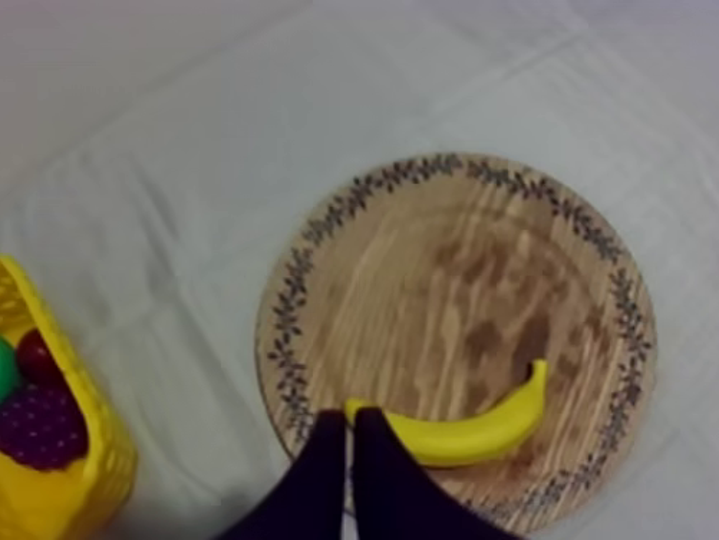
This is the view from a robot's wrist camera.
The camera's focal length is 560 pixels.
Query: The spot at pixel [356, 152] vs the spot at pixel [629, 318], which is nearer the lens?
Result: the spot at pixel [629, 318]
